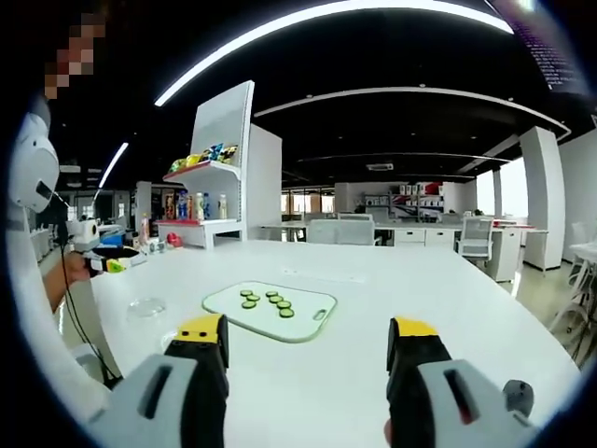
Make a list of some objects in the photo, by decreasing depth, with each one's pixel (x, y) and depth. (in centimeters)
white office chair: [334, 231], 129.8 cm
snack bag: [226, 154], 127.2 cm
white display shelf: [200, 172], 118.0 cm
white cutting board: [312, 310], 38.9 cm
green cucumber slice: [286, 313], 36.6 cm

